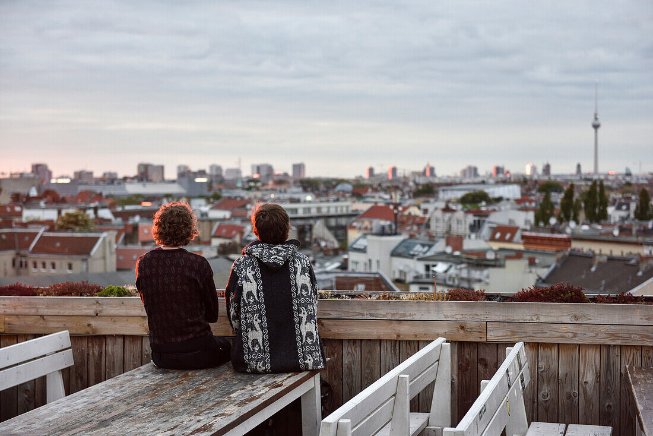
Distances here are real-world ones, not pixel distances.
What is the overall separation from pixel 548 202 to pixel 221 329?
73040 mm

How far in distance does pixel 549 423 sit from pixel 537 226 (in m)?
62.1

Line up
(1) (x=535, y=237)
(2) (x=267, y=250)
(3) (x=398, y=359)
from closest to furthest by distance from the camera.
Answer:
(2) (x=267, y=250), (3) (x=398, y=359), (1) (x=535, y=237)

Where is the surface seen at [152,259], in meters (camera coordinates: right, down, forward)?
(-0.95, 0.23, 3.47)

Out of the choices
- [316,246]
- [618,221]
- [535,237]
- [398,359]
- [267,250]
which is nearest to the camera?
[267,250]

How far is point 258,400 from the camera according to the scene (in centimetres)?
291

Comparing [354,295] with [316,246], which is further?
[316,246]

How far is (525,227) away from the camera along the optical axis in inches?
2280

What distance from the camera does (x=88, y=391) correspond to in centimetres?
315

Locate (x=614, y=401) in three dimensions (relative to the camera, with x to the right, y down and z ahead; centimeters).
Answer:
(177, 112, 387)

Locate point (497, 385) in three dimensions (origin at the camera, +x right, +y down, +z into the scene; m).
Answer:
(0.75, 0.73, 2.77)

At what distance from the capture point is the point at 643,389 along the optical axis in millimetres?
3225

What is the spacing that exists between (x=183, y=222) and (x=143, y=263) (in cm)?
31

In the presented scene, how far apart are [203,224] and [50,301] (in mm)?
61857

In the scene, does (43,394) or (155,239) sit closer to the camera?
(155,239)

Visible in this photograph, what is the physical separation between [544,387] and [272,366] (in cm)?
179

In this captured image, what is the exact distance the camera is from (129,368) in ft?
14.5

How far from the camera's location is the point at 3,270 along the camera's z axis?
4506cm

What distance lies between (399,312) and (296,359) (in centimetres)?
94

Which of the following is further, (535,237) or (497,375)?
(535,237)

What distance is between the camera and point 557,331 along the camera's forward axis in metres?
3.88

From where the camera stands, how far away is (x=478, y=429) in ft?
7.71

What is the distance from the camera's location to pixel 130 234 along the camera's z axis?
191 ft
